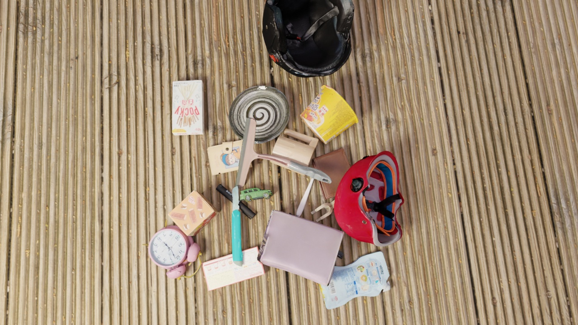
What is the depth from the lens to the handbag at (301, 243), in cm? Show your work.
Opposite edges: (264, 234), (336, 259)
Physical size parallel to the image plane: about 19.9 cm
Apparent size = sqrt((336 - 264)^2 + (259 - 234)^2) = 76 px
Focal length: about 410 px
Distance = focal length * physical size / apparent size = 410 * 19.9 / 76 = 107.4 cm
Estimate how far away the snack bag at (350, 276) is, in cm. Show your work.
Opposite edges: (320, 289), (388, 270)
Physical size parallel to the image plane: about 18.9 cm
Apparent size = sqrt((388 - 320)^2 + (289 - 270)^2) = 71 px
Distance = focal length * physical size / apparent size = 410 * 18.9 / 71 = 109.1 cm
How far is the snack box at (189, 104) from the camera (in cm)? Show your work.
Opposite edges: (187, 80), (187, 135)
Physical size parallel to the image plane: about 15.6 cm
Apparent size = 135 - 80 = 55 px
Distance = focal length * physical size / apparent size = 410 * 15.6 / 55 = 116.3 cm
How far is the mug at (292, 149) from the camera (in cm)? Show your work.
Opposite edges: (276, 141), (313, 153)
Physical size parallel to the image plane: about 11.0 cm
Apparent size = sqrt((313 - 276)^2 + (153 - 141)^2) = 39 px
Distance = focal length * physical size / apparent size = 410 * 11.0 / 39 = 115.6 cm
